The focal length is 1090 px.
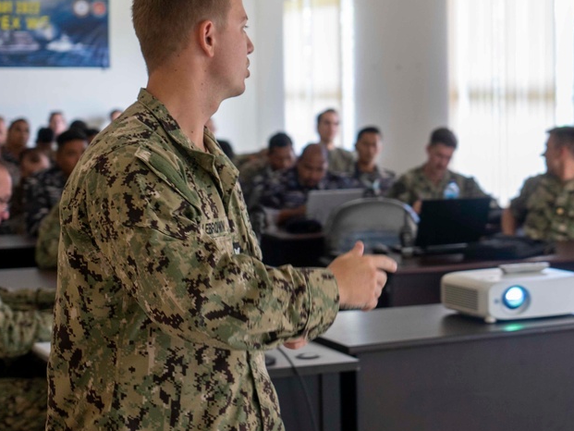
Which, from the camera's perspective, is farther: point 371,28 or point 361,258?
point 371,28

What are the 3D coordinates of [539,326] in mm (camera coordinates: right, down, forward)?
(724, 317, 3099)

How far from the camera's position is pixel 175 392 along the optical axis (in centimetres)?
154

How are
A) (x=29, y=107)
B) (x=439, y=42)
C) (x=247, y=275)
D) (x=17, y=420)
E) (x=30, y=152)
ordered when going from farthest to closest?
(x=29, y=107), (x=439, y=42), (x=30, y=152), (x=17, y=420), (x=247, y=275)

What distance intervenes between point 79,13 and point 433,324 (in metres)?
10.7

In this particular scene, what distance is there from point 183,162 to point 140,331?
247 mm

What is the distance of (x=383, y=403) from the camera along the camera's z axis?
2997mm

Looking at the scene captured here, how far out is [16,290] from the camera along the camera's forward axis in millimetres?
3530

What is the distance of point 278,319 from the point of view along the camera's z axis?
4.75 ft

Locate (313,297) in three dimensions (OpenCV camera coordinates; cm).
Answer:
(4, 11, 149)

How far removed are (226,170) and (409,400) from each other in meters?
1.55

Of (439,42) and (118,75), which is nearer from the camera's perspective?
(439,42)

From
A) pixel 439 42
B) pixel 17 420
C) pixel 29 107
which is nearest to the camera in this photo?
pixel 17 420

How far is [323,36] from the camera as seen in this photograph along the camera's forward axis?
39.5 feet

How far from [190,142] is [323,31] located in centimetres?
1062

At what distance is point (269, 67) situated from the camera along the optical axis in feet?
45.2

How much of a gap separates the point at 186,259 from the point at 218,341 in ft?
0.39

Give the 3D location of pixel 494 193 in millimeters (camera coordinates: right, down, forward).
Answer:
(1756, -183, 9127)

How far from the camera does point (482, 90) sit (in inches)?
361

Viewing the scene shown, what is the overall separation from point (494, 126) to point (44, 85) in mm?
6183

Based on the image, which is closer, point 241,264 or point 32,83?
point 241,264

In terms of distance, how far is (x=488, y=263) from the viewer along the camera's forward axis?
15.6ft

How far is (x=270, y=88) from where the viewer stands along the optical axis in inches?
544
